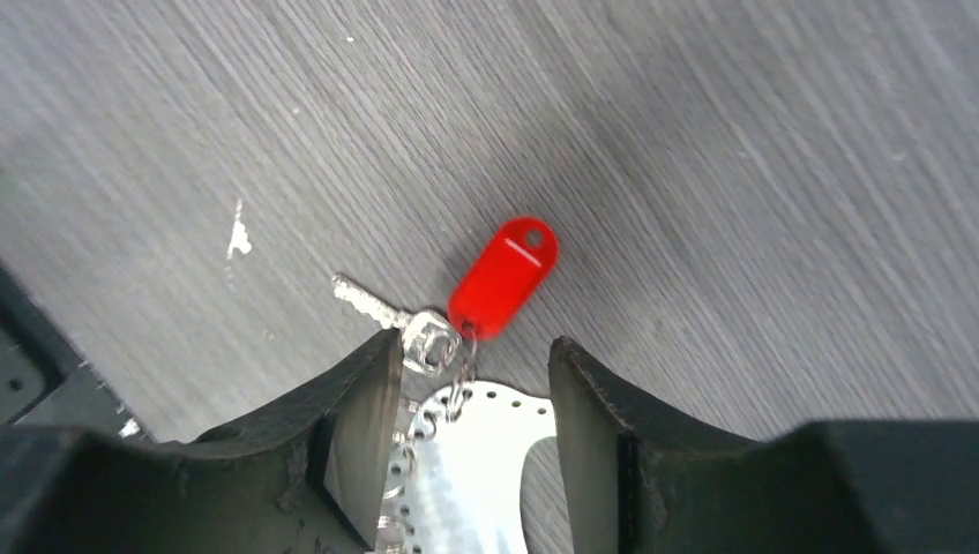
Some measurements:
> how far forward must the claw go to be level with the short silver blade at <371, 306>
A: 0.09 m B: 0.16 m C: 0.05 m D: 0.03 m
D: 0.03 m
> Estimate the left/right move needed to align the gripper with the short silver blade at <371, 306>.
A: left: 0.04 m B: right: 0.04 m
A: left: 0.04 m
